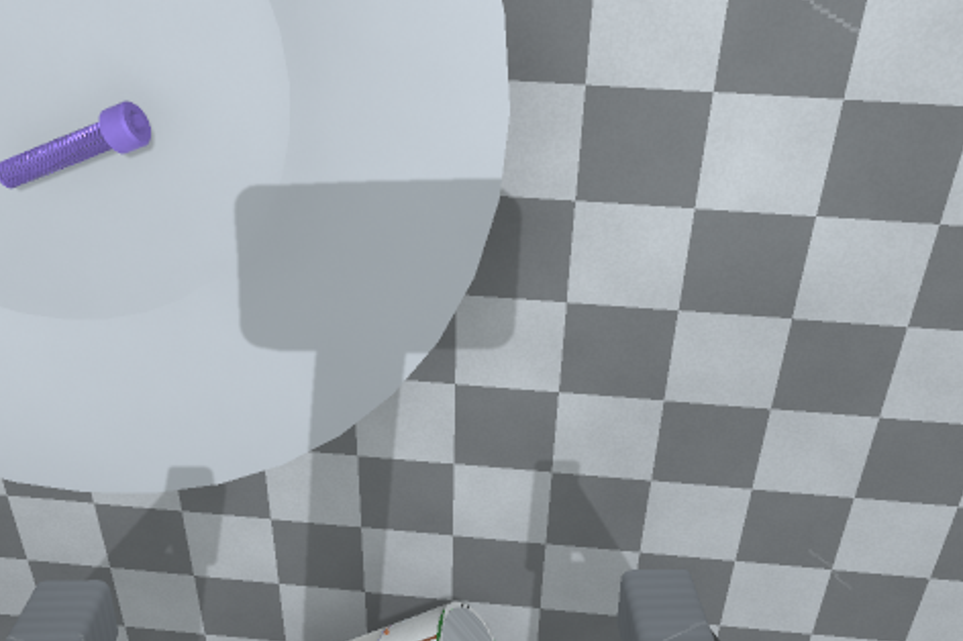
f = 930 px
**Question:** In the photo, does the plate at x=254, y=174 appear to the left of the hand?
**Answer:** yep

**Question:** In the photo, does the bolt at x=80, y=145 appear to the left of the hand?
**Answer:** yep

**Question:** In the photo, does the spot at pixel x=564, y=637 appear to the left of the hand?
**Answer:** nope

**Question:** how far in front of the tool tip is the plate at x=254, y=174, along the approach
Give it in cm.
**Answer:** 8.9 centimeters along the approach axis.

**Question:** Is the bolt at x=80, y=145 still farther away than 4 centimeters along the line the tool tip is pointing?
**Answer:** yep

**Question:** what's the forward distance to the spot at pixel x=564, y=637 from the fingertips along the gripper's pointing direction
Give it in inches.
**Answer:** Approx. 3.8 inches.

